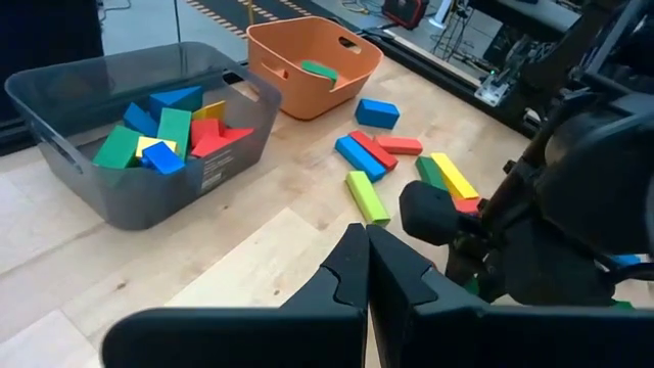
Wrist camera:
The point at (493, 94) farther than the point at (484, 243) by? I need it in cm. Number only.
45
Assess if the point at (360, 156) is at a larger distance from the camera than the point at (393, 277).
yep
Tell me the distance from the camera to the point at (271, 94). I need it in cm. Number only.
36
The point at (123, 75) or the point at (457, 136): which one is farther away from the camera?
point at (457, 136)
